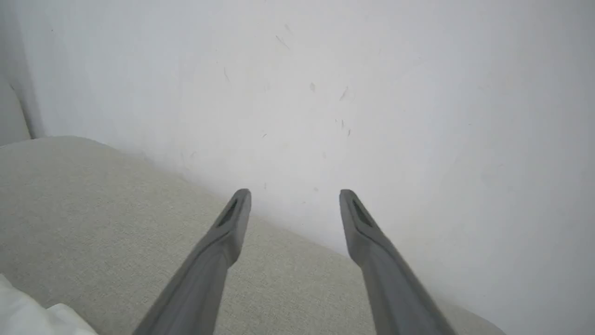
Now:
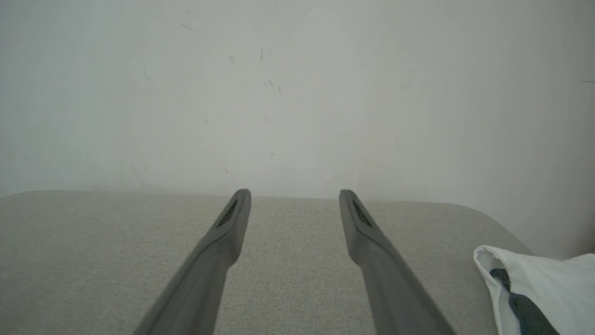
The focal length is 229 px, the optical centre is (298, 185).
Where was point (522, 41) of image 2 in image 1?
out of view
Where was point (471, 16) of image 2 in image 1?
out of view
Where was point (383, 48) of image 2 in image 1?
[490, 126]
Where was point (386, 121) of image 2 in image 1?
[465, 203]
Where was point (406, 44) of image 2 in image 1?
[519, 130]
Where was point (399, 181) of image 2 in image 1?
[457, 270]
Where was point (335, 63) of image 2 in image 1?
[427, 126]
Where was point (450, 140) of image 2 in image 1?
[534, 247]
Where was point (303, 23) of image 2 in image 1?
[405, 76]
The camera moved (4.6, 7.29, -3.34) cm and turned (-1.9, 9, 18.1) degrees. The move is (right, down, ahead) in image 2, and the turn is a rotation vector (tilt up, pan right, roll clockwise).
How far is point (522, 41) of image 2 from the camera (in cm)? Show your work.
In image 1: out of view, so can't triangulate
Depth by eye ≈ 41.9 cm
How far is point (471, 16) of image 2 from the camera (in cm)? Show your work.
In image 1: out of view, so can't triangulate
Depth by eye ≈ 41.2 cm
